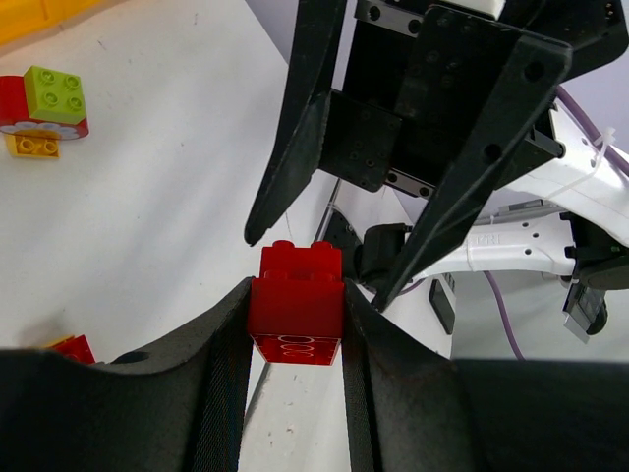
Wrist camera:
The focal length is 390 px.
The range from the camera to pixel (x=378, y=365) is 72 mm.
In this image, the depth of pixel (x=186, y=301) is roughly 419 mm.
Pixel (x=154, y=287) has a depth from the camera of 392 mm.
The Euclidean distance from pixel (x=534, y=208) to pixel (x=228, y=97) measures 621 mm.
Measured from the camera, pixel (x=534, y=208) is 762 mm away.
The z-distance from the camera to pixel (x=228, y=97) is 518 mm.
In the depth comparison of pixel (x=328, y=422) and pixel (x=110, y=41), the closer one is pixel (x=110, y=41).
